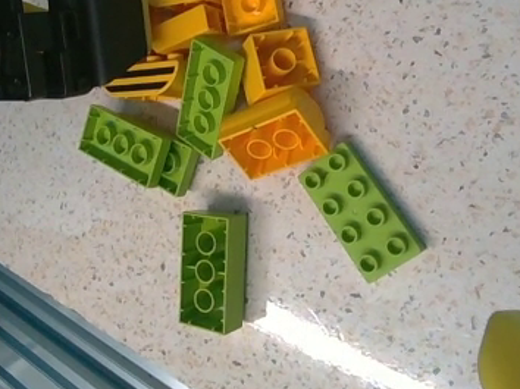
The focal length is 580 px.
Input: Cropping slivers off the image's upper edge, which object is lost sooner, the long green brick @ (175, 179) or the slanted green brick @ (215, 68)?
A. the long green brick
B. the slanted green brick
Output: B.
Input: Where would you grab the long green brick @ (175, 179), its left or right side, to pull it out toward the nearest side edge of the image?
A. left
B. right
Output: A.
